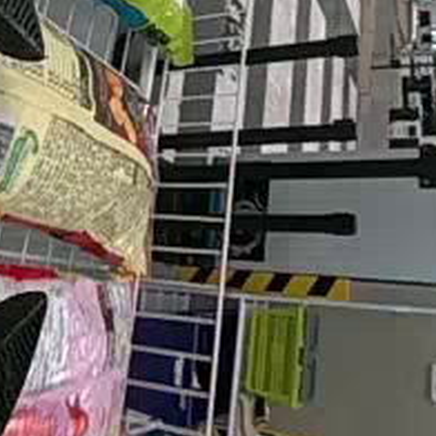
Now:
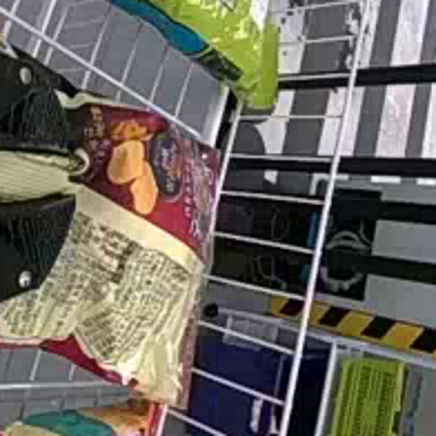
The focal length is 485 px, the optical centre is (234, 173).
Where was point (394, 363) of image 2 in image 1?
[295, 307]
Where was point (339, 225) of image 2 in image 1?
[236, 195]
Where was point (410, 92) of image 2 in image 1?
[289, 69]
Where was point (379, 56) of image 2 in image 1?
[258, 38]
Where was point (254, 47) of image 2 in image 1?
[178, 21]
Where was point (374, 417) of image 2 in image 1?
[282, 355]
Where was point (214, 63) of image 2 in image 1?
[152, 33]
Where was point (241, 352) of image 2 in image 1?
[158, 320]
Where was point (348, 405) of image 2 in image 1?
[259, 351]
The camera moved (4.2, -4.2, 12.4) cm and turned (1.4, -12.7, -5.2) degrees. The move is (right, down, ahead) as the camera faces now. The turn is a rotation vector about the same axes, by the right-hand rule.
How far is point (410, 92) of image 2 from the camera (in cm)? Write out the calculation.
Same point in image 1: (289, 69)
Lens distortion: small
With the camera's turn undone = (289, 69) rotated by (-1.4, 12.7, 5.2) degrees = (411, 87)
Shift in y = 87 - 92 = -5 px, too small to triangulate
Depth ~ 354.9 cm
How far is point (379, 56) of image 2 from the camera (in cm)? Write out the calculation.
Same point in image 1: (258, 38)
Lens distortion: small
With the camera's turn undone = (258, 38) rotated by (-1.4, 12.7, 5.2) degrees = (380, 53)
Shift in y = 53 - 56 = -3 px, too small to triangulate
Depth ~ 300.8 cm
